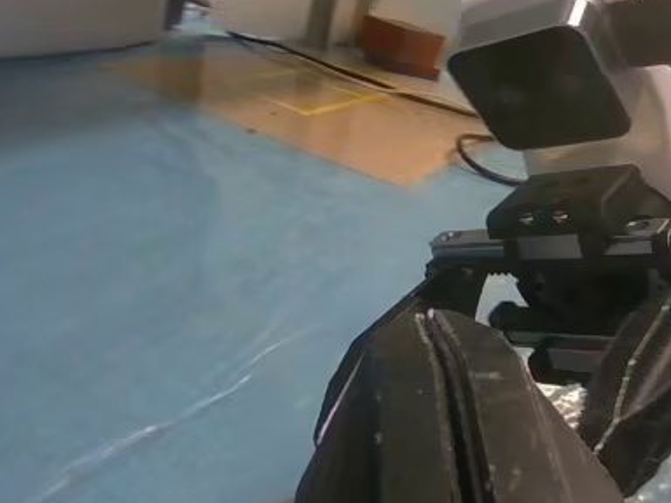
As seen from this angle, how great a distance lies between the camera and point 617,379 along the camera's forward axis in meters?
0.116

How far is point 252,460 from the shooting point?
24.5 cm

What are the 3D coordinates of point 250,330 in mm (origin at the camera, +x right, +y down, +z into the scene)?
(-40, 38, 325)

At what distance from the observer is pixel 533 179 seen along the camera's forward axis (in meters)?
0.204

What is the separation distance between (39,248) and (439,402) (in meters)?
0.332

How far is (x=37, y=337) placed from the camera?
290 mm

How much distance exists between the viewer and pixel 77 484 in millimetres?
221

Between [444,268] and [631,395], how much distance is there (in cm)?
9.2

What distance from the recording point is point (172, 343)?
0.305 m

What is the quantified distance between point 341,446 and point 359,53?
3.391 ft

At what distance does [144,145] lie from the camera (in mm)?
538

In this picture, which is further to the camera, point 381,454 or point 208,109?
point 208,109

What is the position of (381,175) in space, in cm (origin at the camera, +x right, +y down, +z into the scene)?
(3.9, -6.3, 58.0)

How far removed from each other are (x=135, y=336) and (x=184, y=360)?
0.089 ft

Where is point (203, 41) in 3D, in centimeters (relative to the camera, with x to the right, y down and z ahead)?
(-18.4, -29.5, 97.5)

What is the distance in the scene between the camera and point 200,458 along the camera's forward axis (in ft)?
0.794

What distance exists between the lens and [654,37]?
0.164 metres

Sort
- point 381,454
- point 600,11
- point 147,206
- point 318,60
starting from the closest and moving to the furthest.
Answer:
point 381,454, point 600,11, point 147,206, point 318,60

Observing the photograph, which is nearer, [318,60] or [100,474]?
[100,474]

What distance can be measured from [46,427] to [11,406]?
0.018 metres

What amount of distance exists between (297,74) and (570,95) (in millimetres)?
760

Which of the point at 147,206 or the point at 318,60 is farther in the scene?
the point at 318,60

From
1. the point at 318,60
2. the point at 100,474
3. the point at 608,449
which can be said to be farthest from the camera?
the point at 318,60
